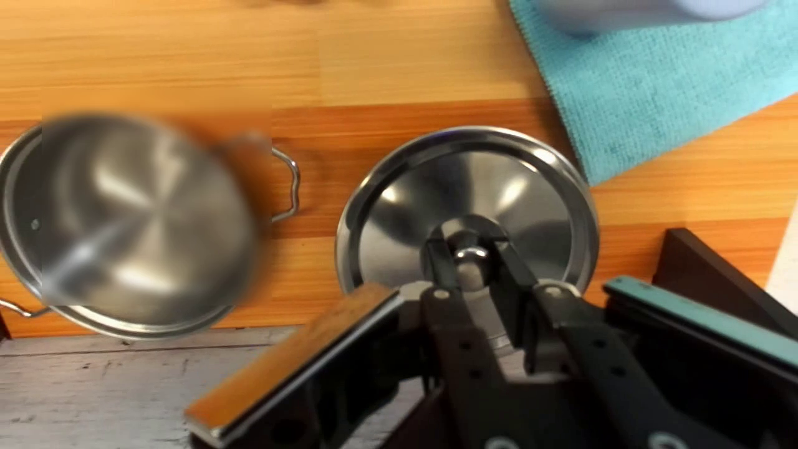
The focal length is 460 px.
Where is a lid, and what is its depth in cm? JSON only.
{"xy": [472, 170], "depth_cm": 17.6}
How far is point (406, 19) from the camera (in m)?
0.177
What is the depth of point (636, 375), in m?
0.088
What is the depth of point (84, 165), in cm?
19.5
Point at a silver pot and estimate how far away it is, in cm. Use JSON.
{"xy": [131, 229], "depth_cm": 21.0}
